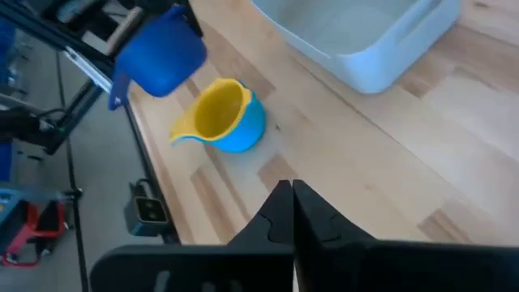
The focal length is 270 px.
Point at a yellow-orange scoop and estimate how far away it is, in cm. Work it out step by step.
Position in the image: (217, 109)
Edges: (189, 108), (265, 121)
Span in pixels = sqrt((265 - 189)**2 + (121 - 108)**2) = 77 px
Actual span ~ 9.9 cm
Depth = focal length * actual span / span in pixels = 270 * 9.9 / 77 = 34.7 cm
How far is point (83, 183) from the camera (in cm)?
217.0
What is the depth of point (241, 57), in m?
0.411
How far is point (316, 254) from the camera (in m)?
0.066
